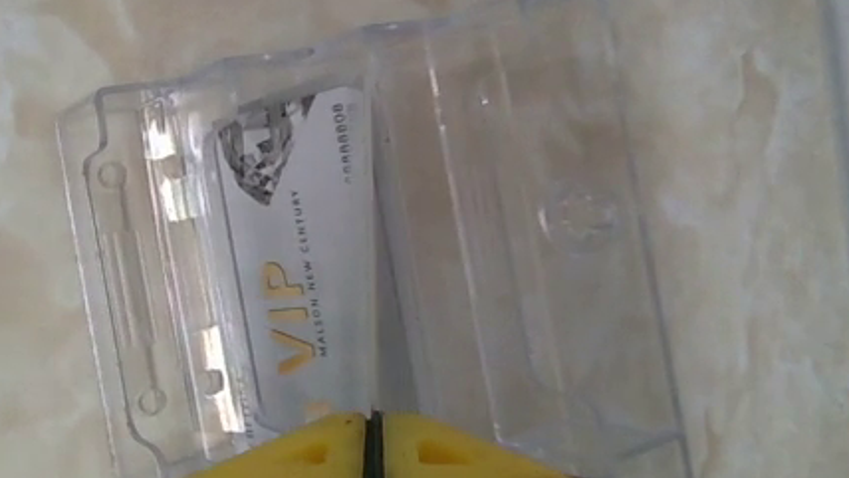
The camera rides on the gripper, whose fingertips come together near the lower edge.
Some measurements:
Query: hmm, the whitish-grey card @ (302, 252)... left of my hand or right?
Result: left
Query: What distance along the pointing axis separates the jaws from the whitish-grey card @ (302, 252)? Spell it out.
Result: eight centimetres
